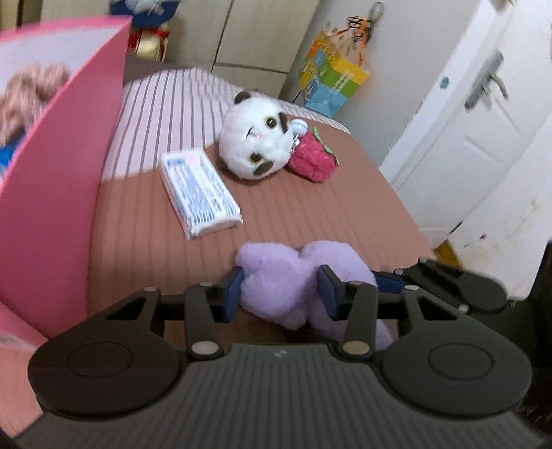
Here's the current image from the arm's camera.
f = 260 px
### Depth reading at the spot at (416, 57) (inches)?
19.8 inches

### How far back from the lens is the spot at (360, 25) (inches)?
23.2 inches

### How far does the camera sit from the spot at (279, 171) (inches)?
10.6 inches

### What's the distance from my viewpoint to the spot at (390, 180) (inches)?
28.5 inches

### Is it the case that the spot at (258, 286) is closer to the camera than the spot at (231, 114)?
Yes

